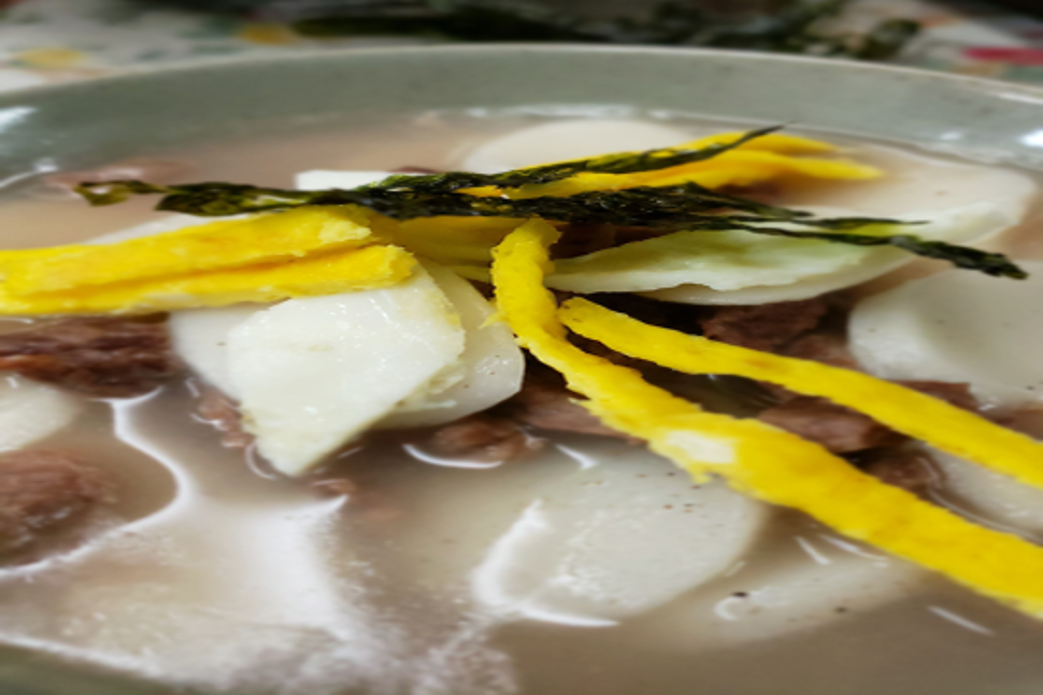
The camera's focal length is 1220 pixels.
> Which has the larger depth value, the thin yellow garnish strip at (717, 168) or the brown beef chunk at (850, 421)?
It's the thin yellow garnish strip.
> What is the true 3D distance from the thin yellow garnish strip at (717, 168) to the brown beef chunk at (850, 421) in cm?
Somewhere around 4.5 cm.
> The thin yellow garnish strip at (717, 168) — how wide is it in reality in cm?
Around 0.6 cm, I'd say.
> How long is the thin yellow garnish strip at (717, 168), measured along its longest visible side in cm?
Probably 5.1 cm.
